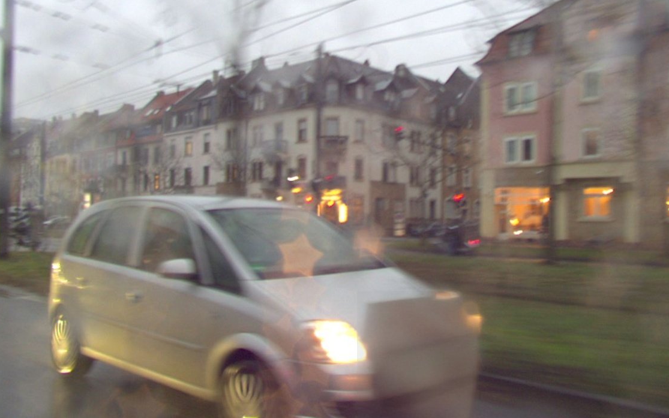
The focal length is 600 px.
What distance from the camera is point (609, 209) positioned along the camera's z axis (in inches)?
1406

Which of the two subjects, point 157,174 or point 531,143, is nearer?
point 531,143

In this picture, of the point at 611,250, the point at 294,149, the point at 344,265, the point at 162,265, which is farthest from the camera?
the point at 294,149

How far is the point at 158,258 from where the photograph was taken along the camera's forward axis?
4.33 meters

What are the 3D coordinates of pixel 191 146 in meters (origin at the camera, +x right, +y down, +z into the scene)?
(-16.40, -6.98, 68.85)

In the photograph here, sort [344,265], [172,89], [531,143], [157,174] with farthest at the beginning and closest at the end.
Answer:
[157,174] → [531,143] → [172,89] → [344,265]

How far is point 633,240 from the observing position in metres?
34.8

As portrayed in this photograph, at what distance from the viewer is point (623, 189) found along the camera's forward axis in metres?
35.3

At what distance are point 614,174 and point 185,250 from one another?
35350 mm

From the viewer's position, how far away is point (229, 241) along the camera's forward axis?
18.2 ft

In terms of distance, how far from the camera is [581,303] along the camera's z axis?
9.73 metres

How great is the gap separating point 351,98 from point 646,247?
1147 inches

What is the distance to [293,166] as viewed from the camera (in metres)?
56.2

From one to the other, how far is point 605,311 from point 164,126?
69.0 meters

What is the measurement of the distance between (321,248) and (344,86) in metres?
51.6

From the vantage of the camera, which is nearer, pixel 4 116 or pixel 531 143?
pixel 4 116

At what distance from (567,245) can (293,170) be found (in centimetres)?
2695

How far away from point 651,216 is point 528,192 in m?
7.78

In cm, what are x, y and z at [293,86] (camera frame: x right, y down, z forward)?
(-403, -1177, 5918)

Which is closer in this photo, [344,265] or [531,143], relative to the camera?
[344,265]

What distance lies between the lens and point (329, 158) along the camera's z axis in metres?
54.2

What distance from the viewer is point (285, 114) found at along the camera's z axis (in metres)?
56.4

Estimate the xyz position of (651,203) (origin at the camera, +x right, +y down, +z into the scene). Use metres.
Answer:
(18.32, -0.32, 34.49)
